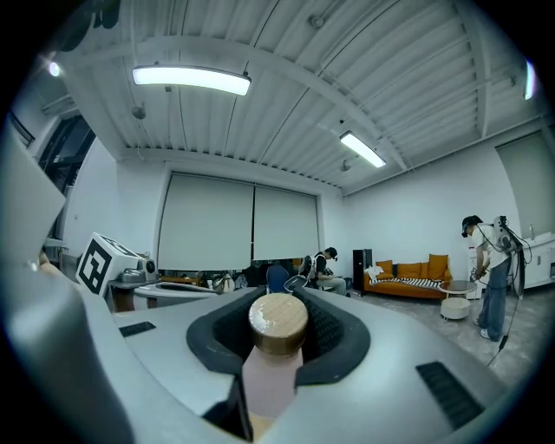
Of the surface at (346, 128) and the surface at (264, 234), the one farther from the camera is the surface at (264, 234).
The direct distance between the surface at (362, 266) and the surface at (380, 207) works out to 5.1 feet.
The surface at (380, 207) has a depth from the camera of 9.5 feet.
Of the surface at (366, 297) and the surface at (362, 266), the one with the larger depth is the surface at (362, 266).
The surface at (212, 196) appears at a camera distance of 8.0 feet.
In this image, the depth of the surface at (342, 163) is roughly 8.7 feet.
